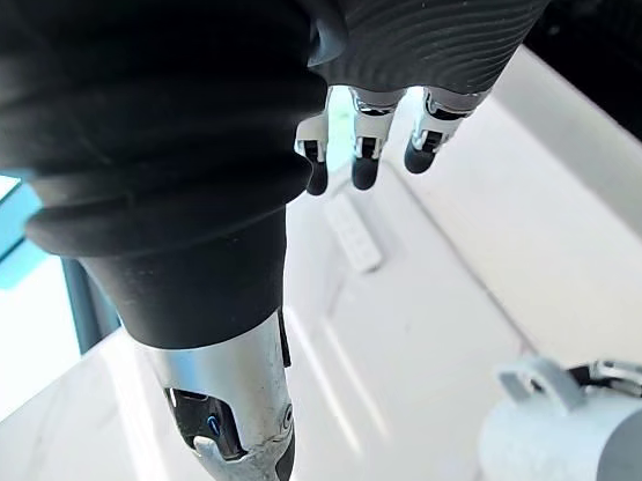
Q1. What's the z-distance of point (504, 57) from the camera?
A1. Approximately 9.0 centimeters

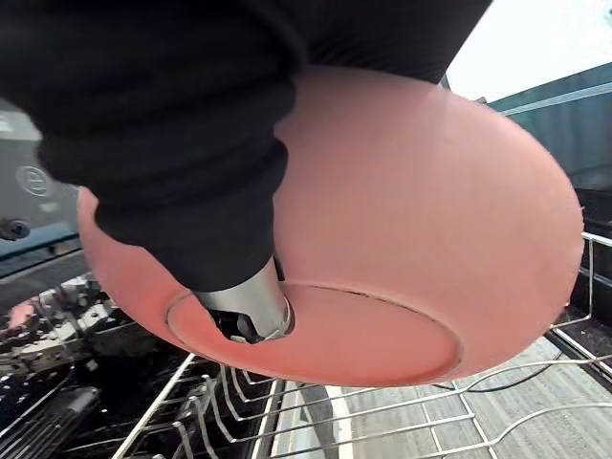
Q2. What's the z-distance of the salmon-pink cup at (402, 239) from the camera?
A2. Approximately 8.9 centimeters

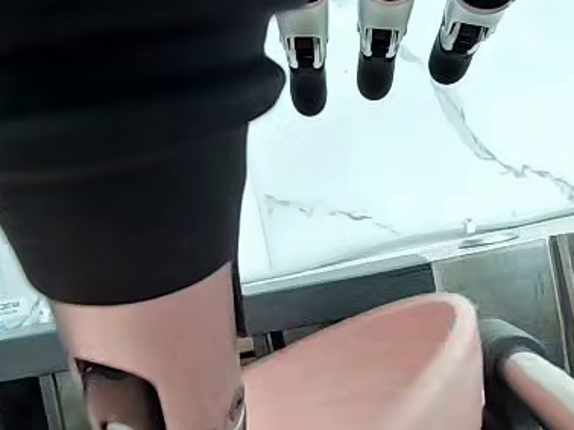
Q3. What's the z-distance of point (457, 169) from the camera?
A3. Approximately 35.8 centimeters

